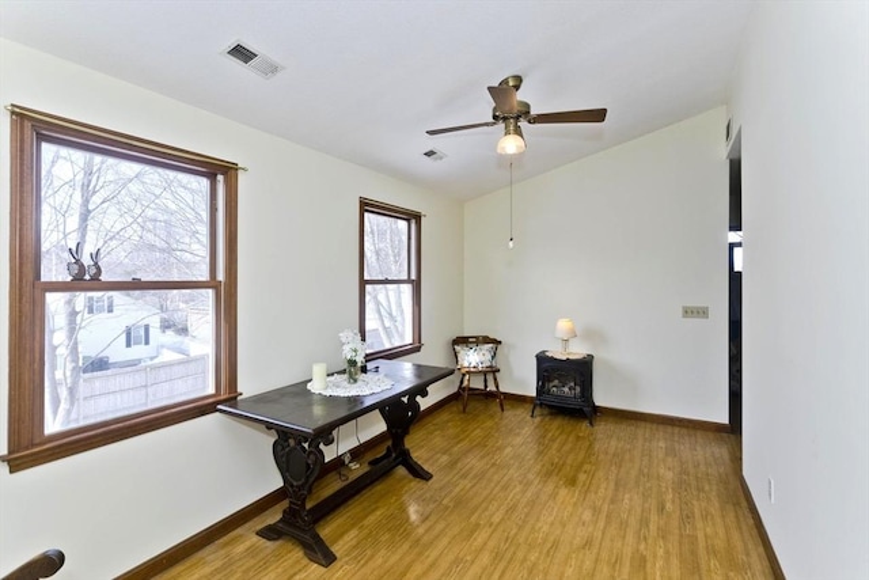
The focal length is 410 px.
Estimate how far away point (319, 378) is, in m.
2.740
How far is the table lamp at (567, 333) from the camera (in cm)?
444.9
